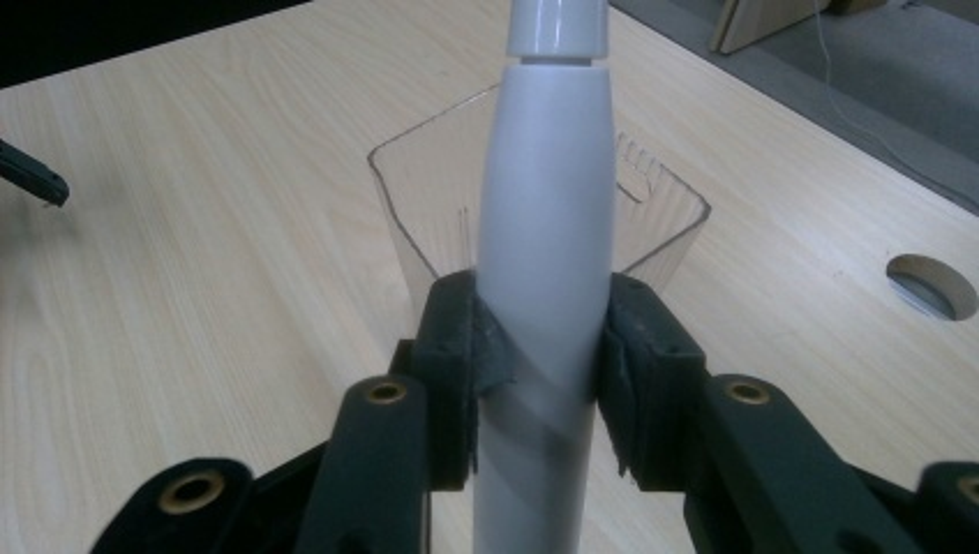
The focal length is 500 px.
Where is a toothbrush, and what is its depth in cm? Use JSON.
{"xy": [548, 178], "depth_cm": 8.1}
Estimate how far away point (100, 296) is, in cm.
29.1
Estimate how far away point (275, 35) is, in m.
0.461
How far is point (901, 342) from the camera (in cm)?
27.7
